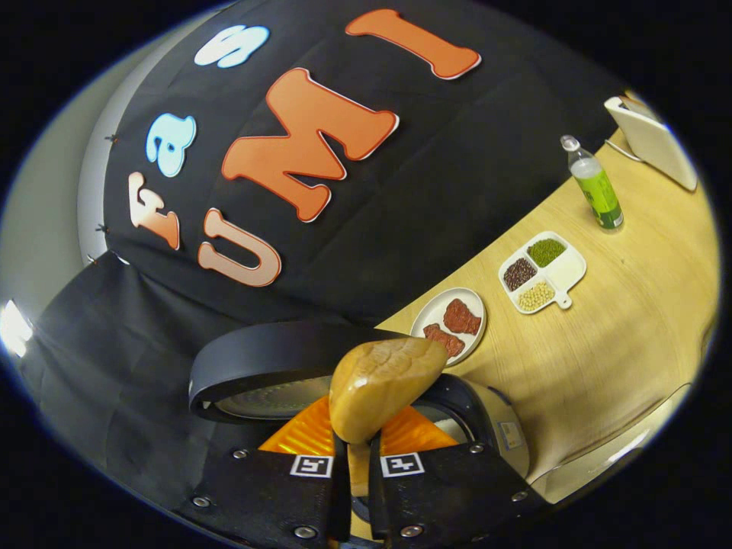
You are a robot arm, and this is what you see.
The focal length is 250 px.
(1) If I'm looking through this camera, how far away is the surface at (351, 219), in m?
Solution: 0.603 metres
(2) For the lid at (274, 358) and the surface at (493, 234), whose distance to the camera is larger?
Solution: The surface at (493, 234)
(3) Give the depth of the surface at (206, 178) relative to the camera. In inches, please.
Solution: 20.4 inches
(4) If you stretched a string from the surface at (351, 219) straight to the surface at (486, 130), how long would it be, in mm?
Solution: 425 millimetres
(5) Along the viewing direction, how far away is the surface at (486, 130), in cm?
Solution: 40.7 centimetres
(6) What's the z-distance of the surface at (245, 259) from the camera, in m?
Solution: 0.706 metres
